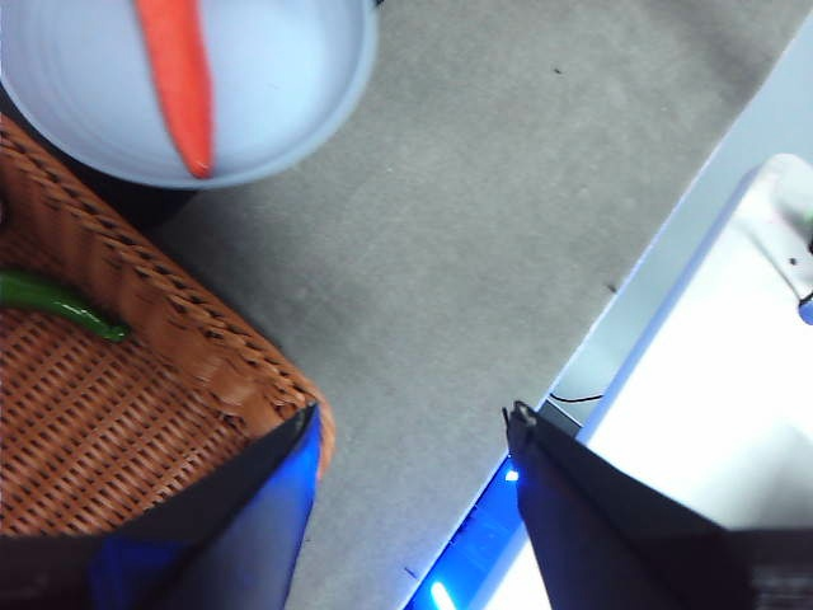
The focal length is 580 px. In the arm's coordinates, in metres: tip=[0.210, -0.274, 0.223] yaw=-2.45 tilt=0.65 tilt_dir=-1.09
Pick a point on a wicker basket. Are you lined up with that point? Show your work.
Wicker basket: at (111, 426)
Spot straight below the gripper: (359, 450)
Gap right in the image ≈ -0.133 m
Gap up in the image ≈ 0.014 m
Image right, in the arm's axes = (cos(yaw), sin(yaw)) = (cos(-2.45), sin(-2.45)) = (-0.770, -0.638)
Image up, in the arm's axes = (-sin(yaw), cos(yaw)) = (0.638, -0.770)
Move = gap right · image right + gap up · image up = -0.133 · (-0.770, -0.638) + 0.014 · (0.638, -0.770) = (0.111, 0.074) m
New position = tip + move = (0.210, -0.274) + (0.111, 0.074) = (0.321, -0.200) m
Distance to move = √(0.111² + 0.074²) = 0.133 m
Lined up (within 0.02 m)? 0.133 ≥ 0.02, so no
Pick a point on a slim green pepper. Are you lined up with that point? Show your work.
Slim green pepper: at (23, 291)
Spot straight below the gripper: (359, 450)
Gap right in the image ≈ -0.174 m
Gap up in the image ≈ 0.079 m
Image right, in the arm's axes = (cos(yaw), sin(yaw)) = (cos(-2.45), sin(-2.45)) = (-0.770, -0.638)
Image up, in the arm's axes = (-sin(yaw), cos(yaw)) = (0.638, -0.770)
Move = gap right · image right + gap up · image up = -0.174 · (-0.770, -0.638) + 0.079 · (0.638, -0.770) = (0.184, 0.050) m
New position = tip + move = (0.210, -0.274) + (0.184, 0.050) = (0.394, -0.224) m
Distance to move = √(0.184² + 0.050²) = 0.191 m
Lined up (within 0.02 m)? 0.191 ≥ 0.02, so no
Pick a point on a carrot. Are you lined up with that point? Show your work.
Carrot: at (170, 22)
Spot straight below the gripper: (359, 450)
Gap right in the image ≈ -0.118 m
Gap up in the image ≈ 0.246 m
Image right, in the arm's axes = (cos(yaw), sin(yaw)) = (cos(-2.45), sin(-2.45)) = (-0.770, -0.638)
Image up, in the arm's axes = (-sin(yaw), cos(yaw)) = (0.638, -0.770)
Move = gap right · image right + gap up · image up = -0.118 · (-0.770, -0.638) + 0.246 · (0.638, -0.770) = (0.248, -0.114) m
New position = tip + move = (0.210, -0.274) + (0.248, -0.114) = (0.458, -0.388) m
Distance to move = √(0.248² + (-0.114)²) = 0.273 m
Lined up (within 0.02 m)? 0.273 ≥ 0.02, so no
